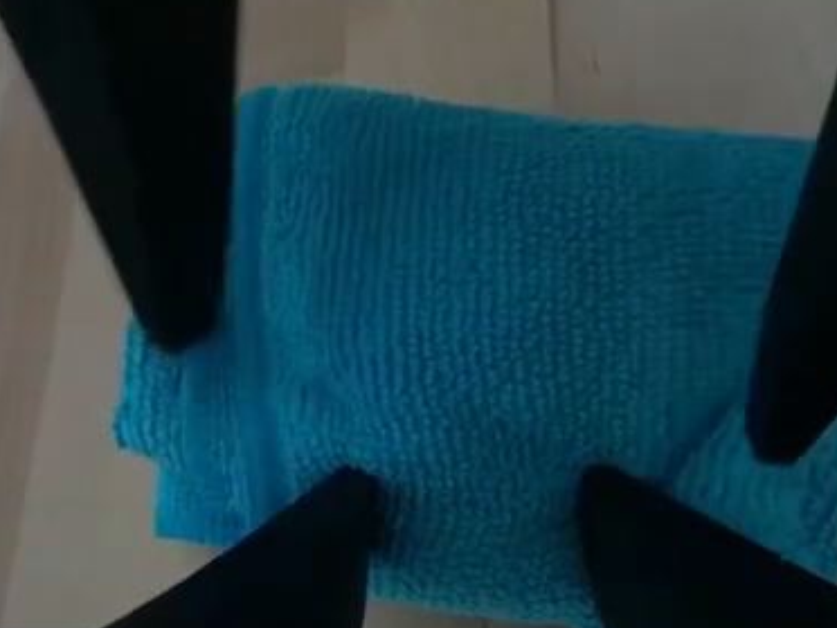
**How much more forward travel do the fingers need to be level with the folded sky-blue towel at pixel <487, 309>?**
1.0 cm

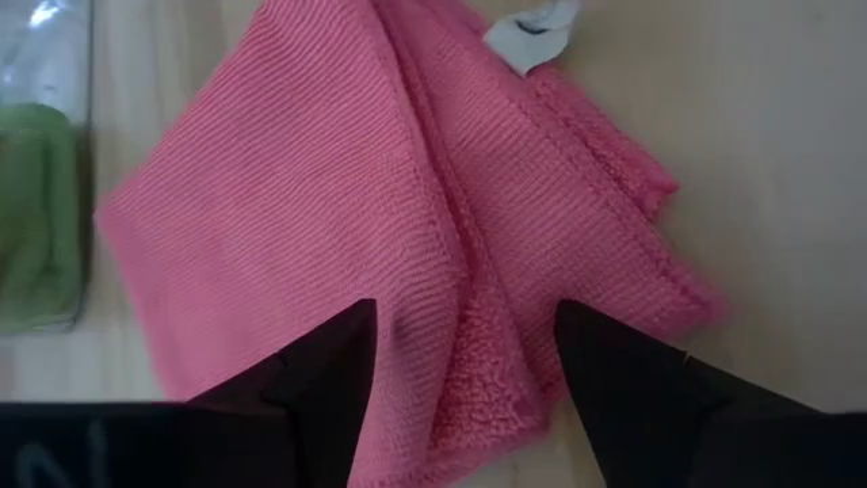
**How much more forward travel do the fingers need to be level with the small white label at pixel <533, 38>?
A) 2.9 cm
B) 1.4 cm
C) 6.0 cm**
A) 2.9 cm

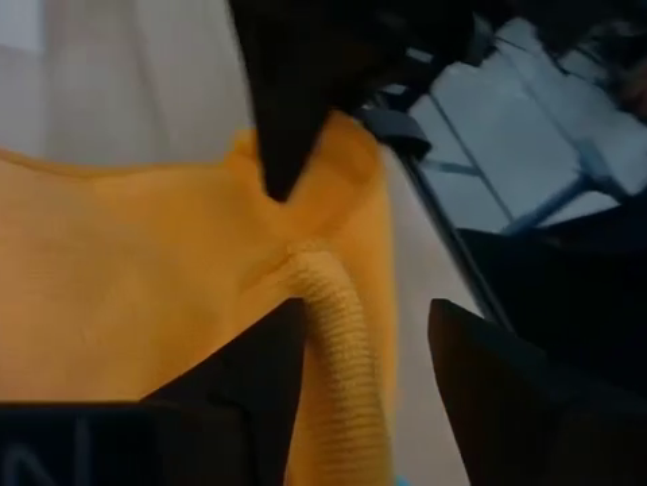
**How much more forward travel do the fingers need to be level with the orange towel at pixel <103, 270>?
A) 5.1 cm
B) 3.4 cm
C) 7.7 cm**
B) 3.4 cm

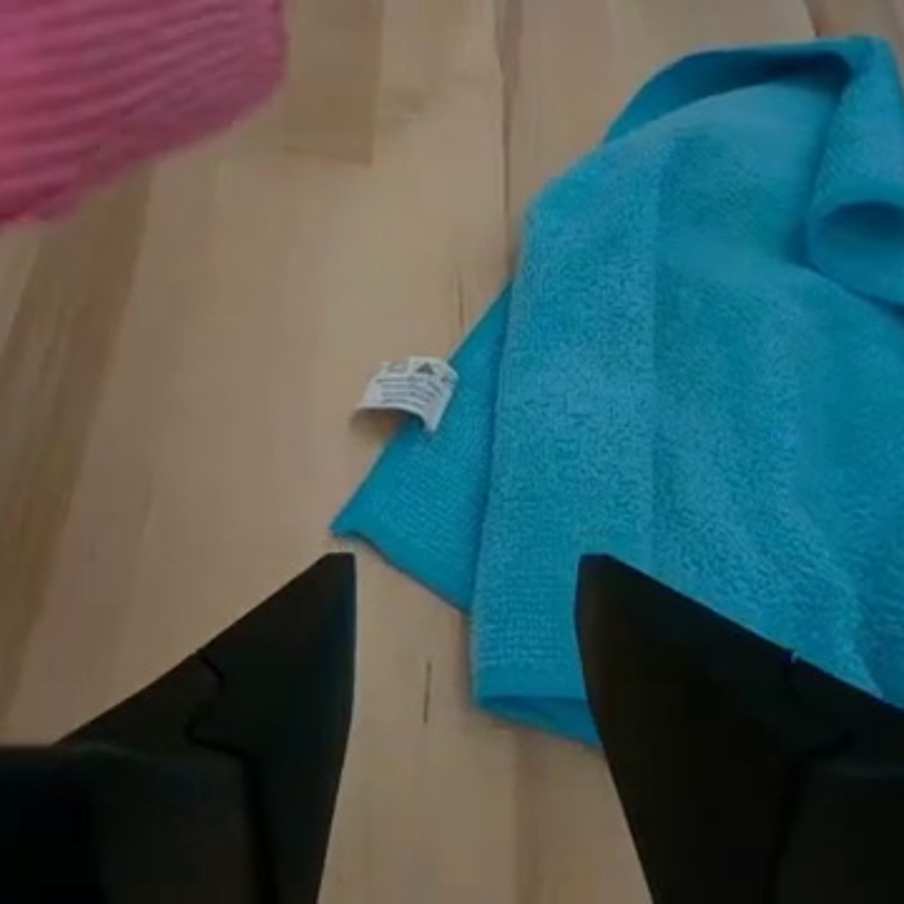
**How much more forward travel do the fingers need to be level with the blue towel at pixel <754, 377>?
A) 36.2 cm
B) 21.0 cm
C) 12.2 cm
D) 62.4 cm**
C) 12.2 cm

